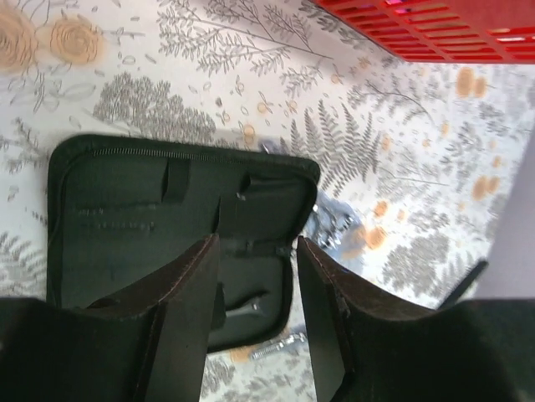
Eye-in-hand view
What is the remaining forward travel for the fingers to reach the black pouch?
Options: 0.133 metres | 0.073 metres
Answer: 0.073 metres
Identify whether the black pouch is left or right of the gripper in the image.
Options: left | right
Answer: left
